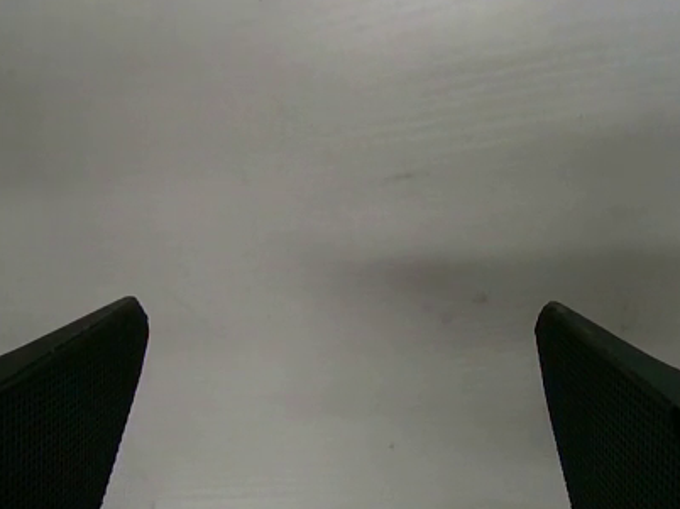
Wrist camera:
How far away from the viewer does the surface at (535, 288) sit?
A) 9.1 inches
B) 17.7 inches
A

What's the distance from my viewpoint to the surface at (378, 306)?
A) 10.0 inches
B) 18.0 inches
A

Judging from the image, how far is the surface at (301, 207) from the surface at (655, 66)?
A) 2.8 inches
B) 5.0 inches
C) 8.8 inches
B

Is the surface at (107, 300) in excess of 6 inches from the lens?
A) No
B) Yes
B

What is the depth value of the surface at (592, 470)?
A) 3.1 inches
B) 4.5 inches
B

